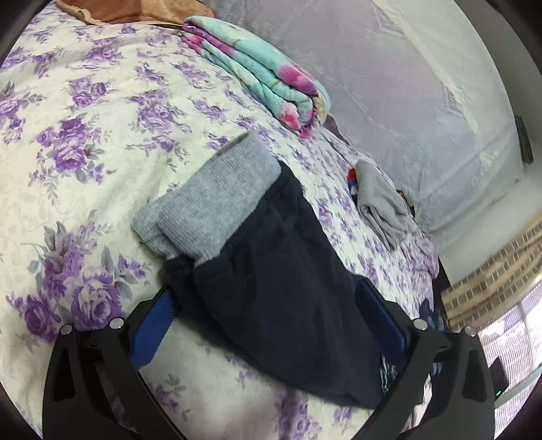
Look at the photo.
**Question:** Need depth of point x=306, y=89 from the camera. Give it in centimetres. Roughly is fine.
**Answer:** about 37 centimetres

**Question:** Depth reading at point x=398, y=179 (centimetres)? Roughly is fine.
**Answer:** about 77 centimetres

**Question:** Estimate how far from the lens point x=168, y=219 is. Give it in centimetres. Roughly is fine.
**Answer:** about 9 centimetres

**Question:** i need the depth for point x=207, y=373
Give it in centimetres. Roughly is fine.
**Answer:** about 8 centimetres

